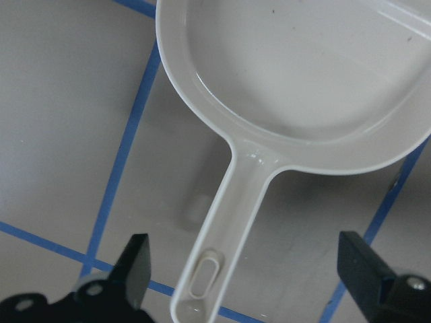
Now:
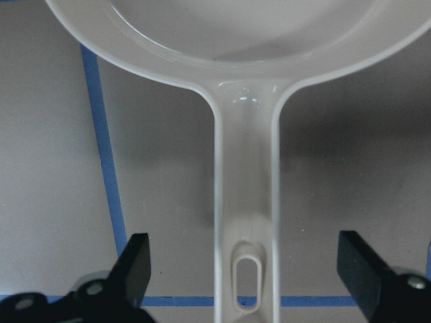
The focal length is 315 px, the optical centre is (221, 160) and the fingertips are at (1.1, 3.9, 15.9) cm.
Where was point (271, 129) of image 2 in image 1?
[263, 185]
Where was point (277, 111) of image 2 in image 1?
[271, 176]
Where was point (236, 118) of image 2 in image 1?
[244, 166]
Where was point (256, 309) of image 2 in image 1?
[202, 298]
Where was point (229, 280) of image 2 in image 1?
[192, 271]
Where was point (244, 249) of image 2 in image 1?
[211, 253]
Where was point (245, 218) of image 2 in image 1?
[221, 233]
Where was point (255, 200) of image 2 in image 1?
[232, 225]
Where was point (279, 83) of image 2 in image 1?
[281, 159]
